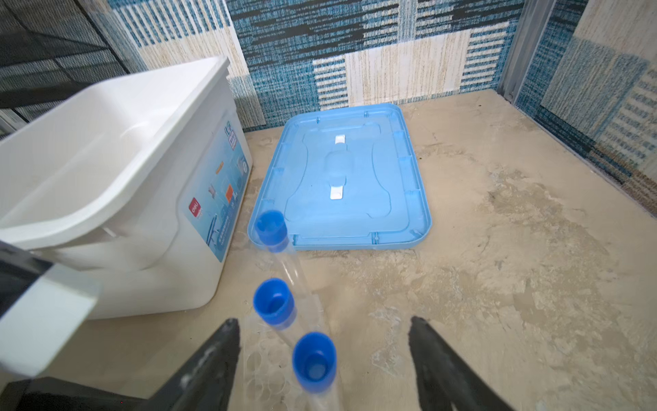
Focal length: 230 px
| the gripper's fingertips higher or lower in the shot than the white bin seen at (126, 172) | Lower. |
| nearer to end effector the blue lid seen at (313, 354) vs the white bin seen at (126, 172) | The blue lid. |
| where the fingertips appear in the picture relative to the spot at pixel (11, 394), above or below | Above. |
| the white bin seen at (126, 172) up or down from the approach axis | Up. |
